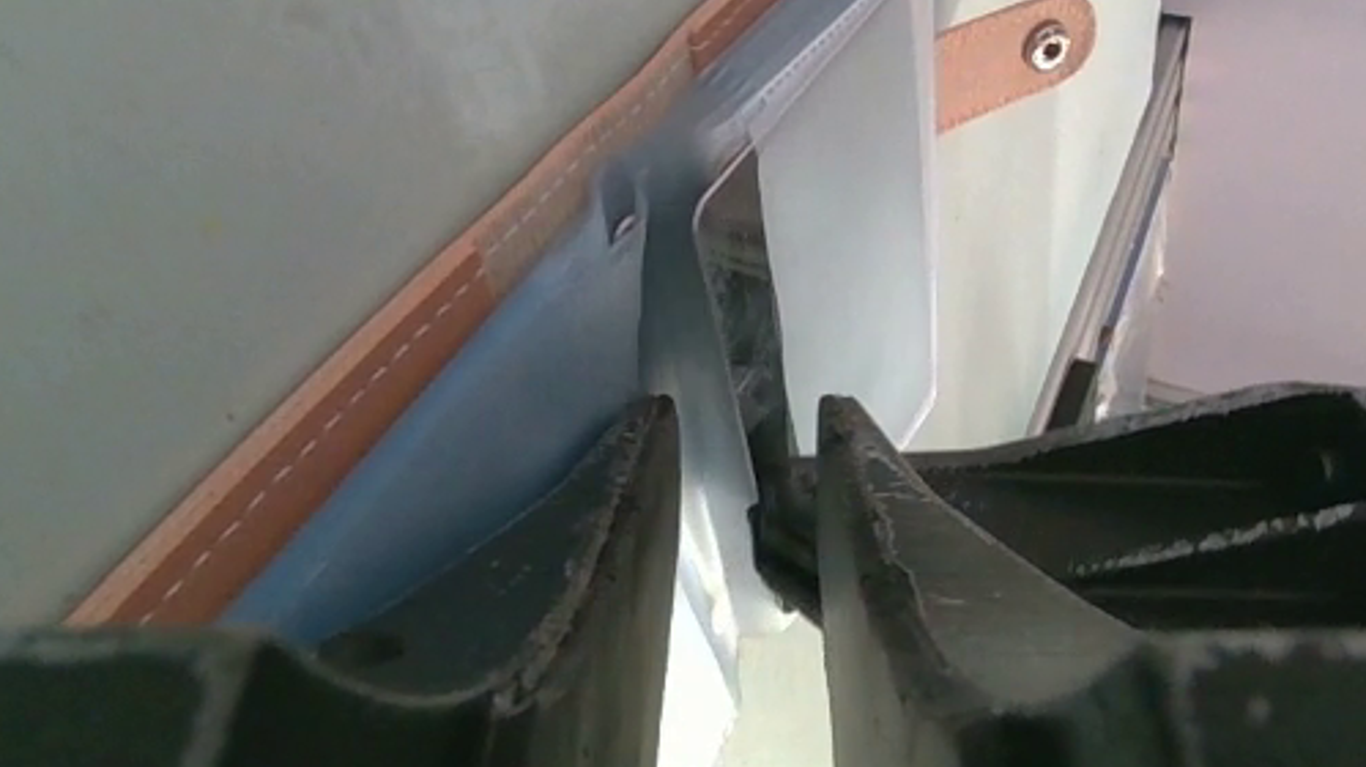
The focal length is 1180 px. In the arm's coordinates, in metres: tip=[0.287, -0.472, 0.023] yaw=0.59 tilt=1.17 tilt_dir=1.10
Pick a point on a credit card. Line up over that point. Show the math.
Credit card: at (841, 204)
Where the gripper would land: (740, 416)
Gap right in the image ~ 0.026 m
Gap up in the image ~ 0.020 m
Image right, in the arm's axes = (cos(yaw), sin(yaw)) = (cos(0.59), sin(0.59)) = (0.831, 0.556)
Image up, in the arm's axes = (-sin(yaw), cos(yaw)) = (-0.556, 0.831)
Move = gap right * image right + gap up * image up = 0.026 * (0.831, 0.556) + 0.020 * (-0.556, 0.831) = (0.010, 0.031) m
New position = tip + move = (0.287, -0.472) + (0.010, 0.031) = (0.297, -0.441) m
Distance to move = sqrt(0.010**2 + 0.031**2) = 0.033 m
Already lined up (within 0.02 m)? 0.033 >= 0.02, so no
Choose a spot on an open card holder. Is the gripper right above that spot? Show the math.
Open card holder: at (409, 341)
Where the gripper would land: (740, 416)
Gap right in the image ~ -0.045 m
Gap up in the image ~ 0.029 m
Image right, in the arm's axes = (cos(yaw), sin(yaw)) = (cos(0.59), sin(0.59)) = (0.831, 0.556)
Image up, in the arm's axes = (-sin(yaw), cos(yaw)) = (-0.556, 0.831)
Move = gap right * image right + gap up * image up = -0.045 * (0.831, 0.556) + 0.029 * (-0.556, 0.831) = (-0.054, -0.001) m
New position = tip + move = (0.287, -0.472) + (-0.054, -0.001) = (0.233, -0.473) m
Distance to move = sqrt((-0.054)**2 + (-0.001)**2) = 0.054 m
Lined up (within 0.02 m)? 0.054 >= 0.02, so no
